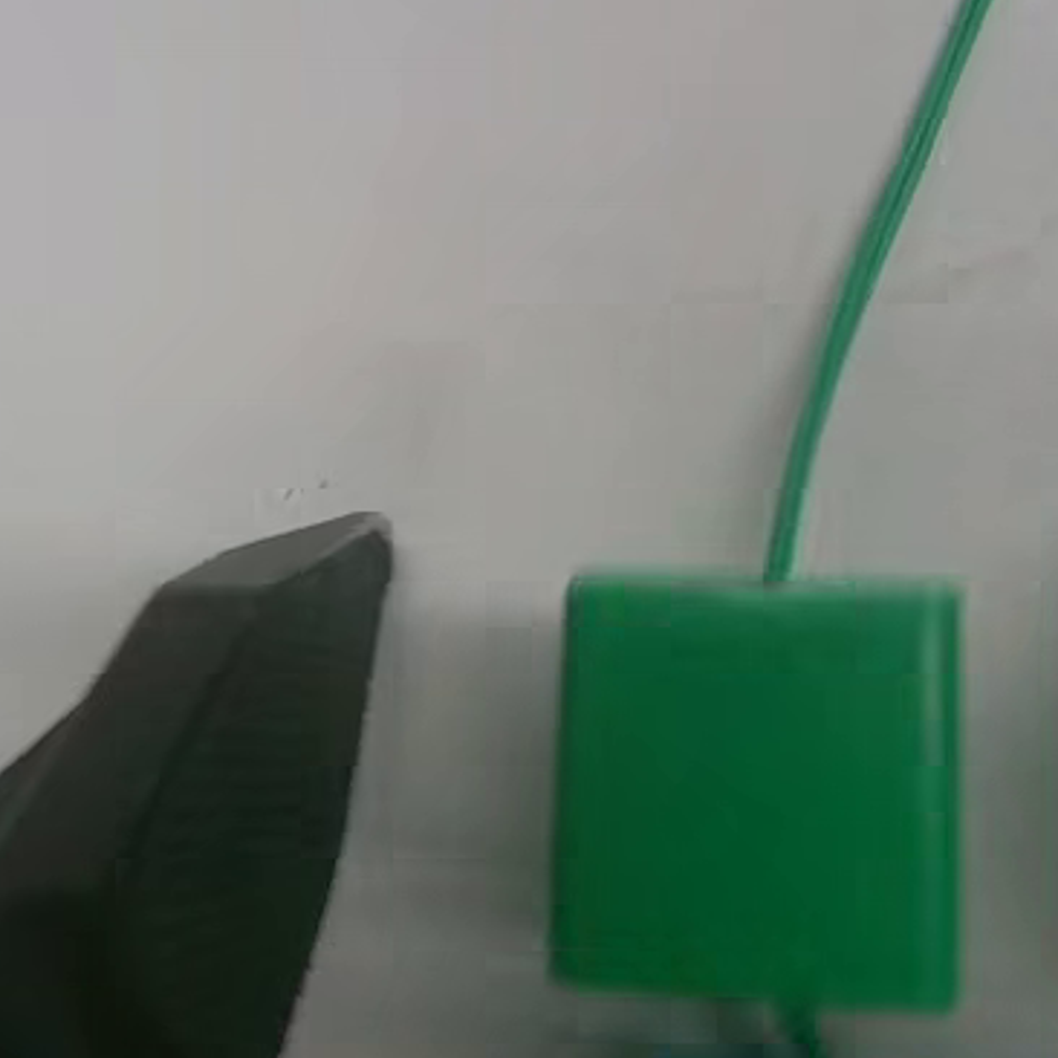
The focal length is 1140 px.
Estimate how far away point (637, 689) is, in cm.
8.4
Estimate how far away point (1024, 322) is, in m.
0.118
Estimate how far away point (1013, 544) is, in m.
0.111
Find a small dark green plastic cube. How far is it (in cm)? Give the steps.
Location: (758, 784)
Edge pixels: (753, 1000), (764, 587)
Size in the image = √((764 − 753)² + (1000 − 587)²) = 413 px
Real size ≈ 2.8 cm
Distance = focal length × real size ÷ size in the image = 1140 × 2.8 ÷ 413 = 7.7 cm
